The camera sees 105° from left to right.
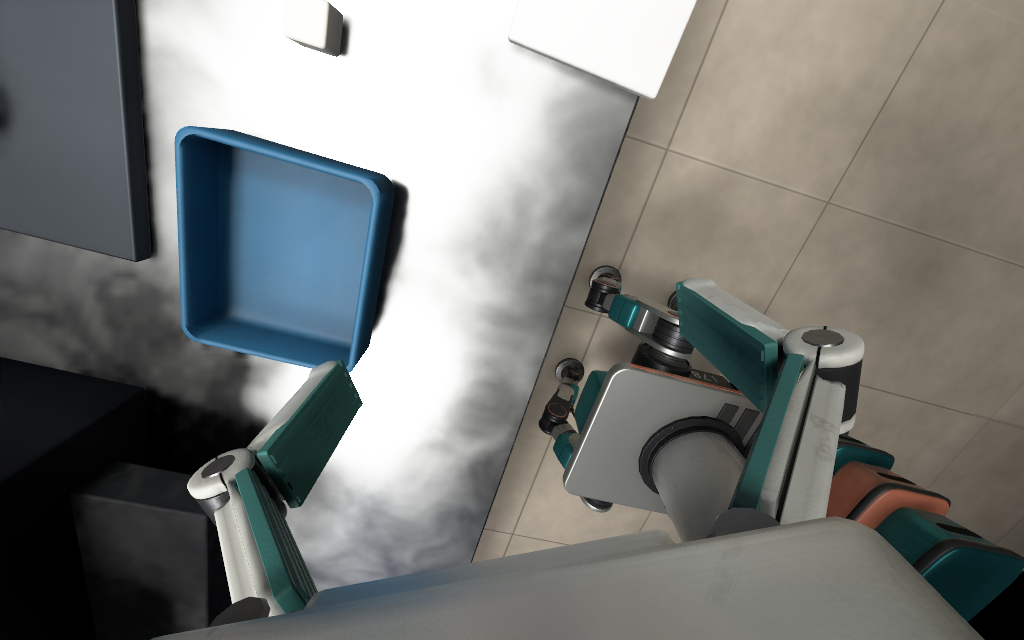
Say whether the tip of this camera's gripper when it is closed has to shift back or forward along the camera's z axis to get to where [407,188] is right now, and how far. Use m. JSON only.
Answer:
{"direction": "forward", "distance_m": 0.062}

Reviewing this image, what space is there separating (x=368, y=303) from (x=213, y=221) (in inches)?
3.90

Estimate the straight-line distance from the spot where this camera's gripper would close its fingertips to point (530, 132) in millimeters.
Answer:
129

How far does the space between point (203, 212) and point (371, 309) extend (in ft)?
0.335

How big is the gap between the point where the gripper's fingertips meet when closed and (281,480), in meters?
0.095

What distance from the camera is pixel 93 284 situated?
0.833 feet

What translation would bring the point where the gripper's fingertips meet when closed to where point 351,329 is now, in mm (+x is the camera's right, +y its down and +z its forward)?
(-107, -5, 92)

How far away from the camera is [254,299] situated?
0.837 ft

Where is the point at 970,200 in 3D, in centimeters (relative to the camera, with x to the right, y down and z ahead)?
(130.4, -34.0, 112.3)

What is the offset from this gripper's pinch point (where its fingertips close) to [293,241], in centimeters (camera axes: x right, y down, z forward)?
(-13.3, -5.9, 6.9)

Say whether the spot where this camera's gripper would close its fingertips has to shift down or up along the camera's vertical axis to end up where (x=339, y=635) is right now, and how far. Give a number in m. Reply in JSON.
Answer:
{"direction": "down", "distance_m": 0.026}

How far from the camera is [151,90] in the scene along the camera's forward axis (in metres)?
0.213

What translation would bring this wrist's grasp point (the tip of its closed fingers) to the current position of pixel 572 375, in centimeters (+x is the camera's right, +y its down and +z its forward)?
(19.0, 16.2, 106.3)

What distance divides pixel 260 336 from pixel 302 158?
0.392 feet

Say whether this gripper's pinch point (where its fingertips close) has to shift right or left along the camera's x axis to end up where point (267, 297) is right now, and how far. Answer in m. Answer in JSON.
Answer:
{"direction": "left", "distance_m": 0.157}

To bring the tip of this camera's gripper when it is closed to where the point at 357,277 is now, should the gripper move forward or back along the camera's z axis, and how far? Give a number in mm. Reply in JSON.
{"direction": "forward", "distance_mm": 79}

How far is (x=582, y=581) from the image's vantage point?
0.046 meters

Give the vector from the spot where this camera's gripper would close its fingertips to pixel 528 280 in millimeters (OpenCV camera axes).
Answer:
(12, -37, 85)

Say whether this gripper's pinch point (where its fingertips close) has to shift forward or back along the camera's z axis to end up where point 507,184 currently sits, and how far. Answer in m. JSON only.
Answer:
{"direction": "forward", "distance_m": 0.062}

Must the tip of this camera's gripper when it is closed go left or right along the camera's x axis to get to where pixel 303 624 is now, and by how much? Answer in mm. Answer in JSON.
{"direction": "left", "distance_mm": 25}
